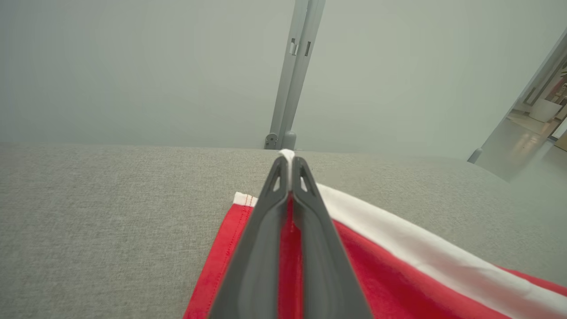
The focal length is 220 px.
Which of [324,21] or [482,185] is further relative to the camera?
[324,21]

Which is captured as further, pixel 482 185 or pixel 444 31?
pixel 444 31

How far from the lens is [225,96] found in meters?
0.554

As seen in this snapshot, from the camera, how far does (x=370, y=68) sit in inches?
24.61

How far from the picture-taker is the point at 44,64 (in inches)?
16.26

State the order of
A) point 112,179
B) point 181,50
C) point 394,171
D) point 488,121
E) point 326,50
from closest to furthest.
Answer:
1. point 112,179
2. point 394,171
3. point 181,50
4. point 326,50
5. point 488,121

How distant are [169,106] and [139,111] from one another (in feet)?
0.233

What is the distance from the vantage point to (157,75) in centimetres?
48.5

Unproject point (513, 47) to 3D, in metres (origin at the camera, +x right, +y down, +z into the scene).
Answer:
(0.811, -0.368, 0.707)

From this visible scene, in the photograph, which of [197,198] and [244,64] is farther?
[244,64]

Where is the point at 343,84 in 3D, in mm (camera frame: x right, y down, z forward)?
(180, -199, 633)

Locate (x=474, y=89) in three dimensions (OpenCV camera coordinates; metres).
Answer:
(0.709, -0.233, 0.772)

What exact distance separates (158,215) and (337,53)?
22.28 inches

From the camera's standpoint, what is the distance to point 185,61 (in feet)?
1.592

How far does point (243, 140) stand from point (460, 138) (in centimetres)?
92.7

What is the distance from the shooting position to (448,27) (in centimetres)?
61.0

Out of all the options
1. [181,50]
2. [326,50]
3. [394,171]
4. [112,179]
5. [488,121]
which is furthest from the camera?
[488,121]

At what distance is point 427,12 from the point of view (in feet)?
1.872

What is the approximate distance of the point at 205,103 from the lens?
55.0 cm

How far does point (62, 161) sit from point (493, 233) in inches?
20.30

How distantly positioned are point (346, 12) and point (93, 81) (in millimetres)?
602

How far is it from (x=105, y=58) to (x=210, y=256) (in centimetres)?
50.3

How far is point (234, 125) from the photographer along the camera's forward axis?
60.4 cm
